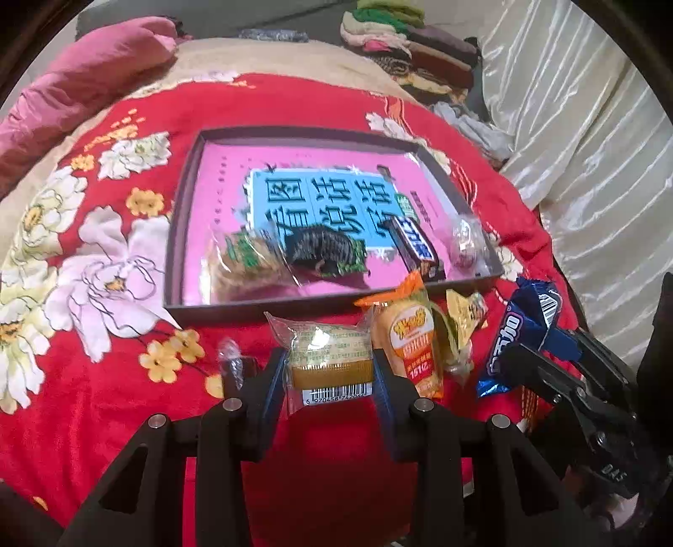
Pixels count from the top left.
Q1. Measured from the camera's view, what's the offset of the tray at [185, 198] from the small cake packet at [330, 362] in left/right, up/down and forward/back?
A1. left 131 mm, up 110 mm, forward 96 mm

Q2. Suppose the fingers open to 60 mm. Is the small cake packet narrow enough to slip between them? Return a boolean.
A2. true

